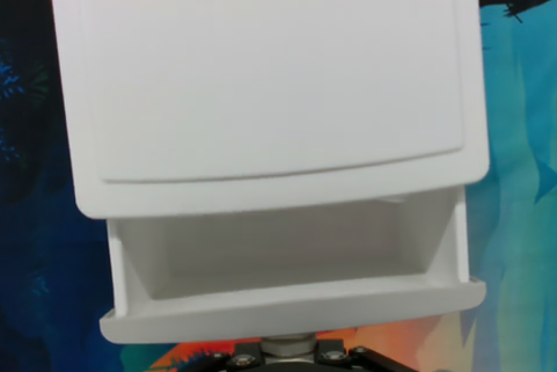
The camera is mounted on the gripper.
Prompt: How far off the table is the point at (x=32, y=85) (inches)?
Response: 0.0 inches

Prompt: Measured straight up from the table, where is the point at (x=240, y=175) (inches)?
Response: 7.9 inches

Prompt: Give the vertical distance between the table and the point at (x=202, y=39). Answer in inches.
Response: 7.9 inches

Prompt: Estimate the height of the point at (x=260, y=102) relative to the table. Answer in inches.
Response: 7.9 inches

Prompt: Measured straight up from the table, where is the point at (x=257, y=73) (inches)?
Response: 7.9 inches

